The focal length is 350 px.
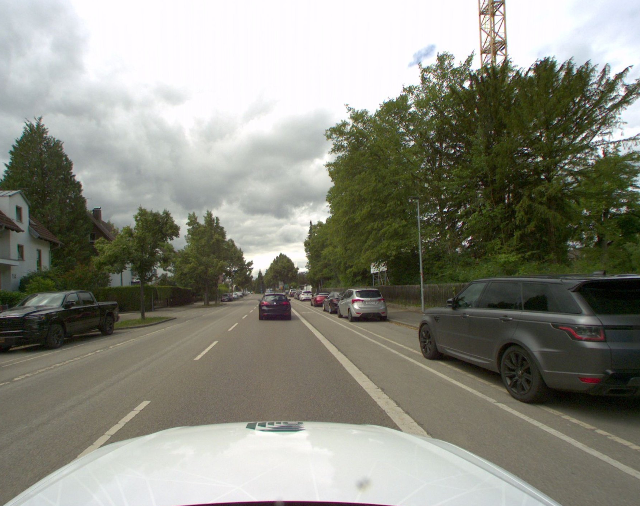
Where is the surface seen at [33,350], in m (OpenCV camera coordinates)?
(-9.19, 3.05, 9.79)

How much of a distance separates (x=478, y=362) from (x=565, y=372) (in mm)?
1598

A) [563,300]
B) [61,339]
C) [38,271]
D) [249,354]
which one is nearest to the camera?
[563,300]

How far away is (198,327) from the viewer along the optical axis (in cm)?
1493

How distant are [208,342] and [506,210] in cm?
1567

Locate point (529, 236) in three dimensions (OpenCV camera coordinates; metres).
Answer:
(10.00, -0.69, 18.90)

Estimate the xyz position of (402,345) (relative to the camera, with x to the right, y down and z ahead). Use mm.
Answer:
(2164, 2481, 9693)

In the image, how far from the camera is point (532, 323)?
4.99m

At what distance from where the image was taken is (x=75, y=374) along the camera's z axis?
6.20 metres

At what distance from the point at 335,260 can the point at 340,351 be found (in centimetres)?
3227

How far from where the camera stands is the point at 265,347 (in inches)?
358

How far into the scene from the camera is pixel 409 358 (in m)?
7.84

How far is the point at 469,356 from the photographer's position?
629 cm

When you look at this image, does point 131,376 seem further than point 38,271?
No

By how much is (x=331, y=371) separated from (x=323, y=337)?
4.74 meters

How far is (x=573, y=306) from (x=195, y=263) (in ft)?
120

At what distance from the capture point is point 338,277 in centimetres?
4733

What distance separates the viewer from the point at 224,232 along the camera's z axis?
40.9 meters

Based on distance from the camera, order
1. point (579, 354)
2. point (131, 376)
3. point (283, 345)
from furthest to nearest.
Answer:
point (283, 345), point (131, 376), point (579, 354)

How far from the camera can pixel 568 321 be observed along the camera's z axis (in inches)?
176

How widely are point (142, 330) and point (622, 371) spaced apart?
51.7ft

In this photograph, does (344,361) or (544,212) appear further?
(544,212)

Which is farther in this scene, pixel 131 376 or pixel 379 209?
pixel 379 209
